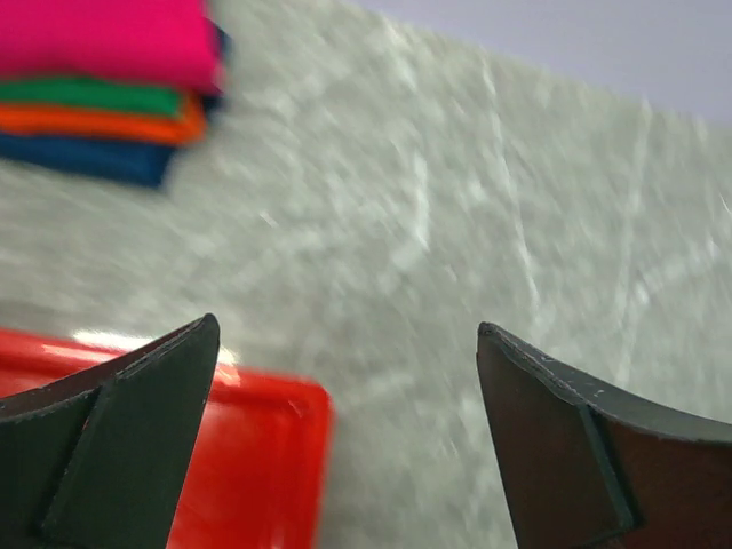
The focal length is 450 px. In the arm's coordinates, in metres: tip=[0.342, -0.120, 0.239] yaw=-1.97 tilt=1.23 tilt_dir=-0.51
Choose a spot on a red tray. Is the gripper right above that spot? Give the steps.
Red tray: at (253, 488)
Where the gripper would land: (283, 377)
Error right in the image ≈ -0.007 m
Error up in the image ≈ -0.074 m
Image right, in the arm's axes = (cos(yaw), sin(yaw)) = (cos(-1.97), sin(-1.97)) = (-0.389, -0.921)
Image up, in the arm's axes = (-sin(yaw), cos(yaw)) = (0.921, -0.389)
Move = error right × image right + error up × image up = -0.007 × (-0.389, -0.921) + (-0.074) × (0.921, -0.389) = (-0.065, 0.035) m
New position = tip + move = (0.342, -0.120) + (-0.065, 0.035) = (0.277, -0.085) m
Distance to move = √((-0.065)² + 0.035²) = 0.074 m
Lined up (within 0.02 m)? 0.074 ≥ 0.02, so no
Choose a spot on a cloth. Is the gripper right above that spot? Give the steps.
Cloth: at (87, 92)
Where the gripper would land: (283, 377)
Error right in the image ≈ -0.150 m
Error up in the image ≈ 0.189 m
Image right, in the arm's axes = (cos(yaw), sin(yaw)) = (cos(-1.97), sin(-1.97)) = (-0.389, -0.921)
Image up, in the arm's axes = (-sin(yaw), cos(yaw)) = (0.921, -0.389)
Move = error right × image right + error up × image up = -0.150 × (-0.389, -0.921) + 0.189 × (0.921, -0.389) = (0.232, 0.065) m
New position = tip + move = (0.342, -0.120) + (0.232, 0.065) = (0.574, -0.055) m
Distance to move = √(0.232² + 0.065²) = 0.241 m
Lined up (within 0.02 m)? 0.241 ≥ 0.02, so no
